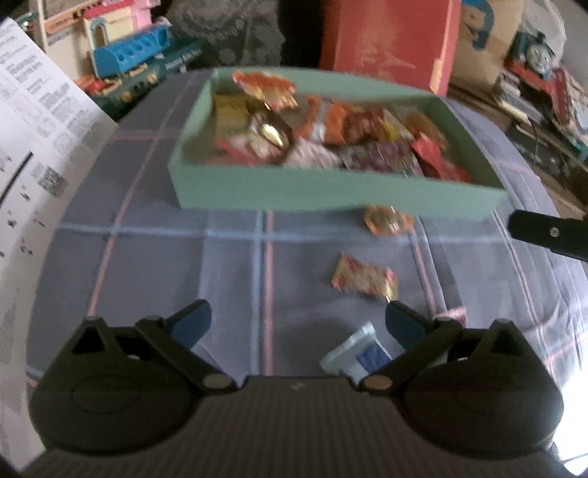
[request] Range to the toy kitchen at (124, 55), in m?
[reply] about 0.526m
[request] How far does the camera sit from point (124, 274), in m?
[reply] about 0.216m
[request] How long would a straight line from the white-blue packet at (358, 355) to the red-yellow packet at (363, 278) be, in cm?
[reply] about 6.9cm
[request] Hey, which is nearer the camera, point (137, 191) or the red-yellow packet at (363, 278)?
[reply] the red-yellow packet at (363, 278)
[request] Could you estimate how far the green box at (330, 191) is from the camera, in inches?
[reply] about 10.1in
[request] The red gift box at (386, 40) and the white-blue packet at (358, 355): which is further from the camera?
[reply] the red gift box
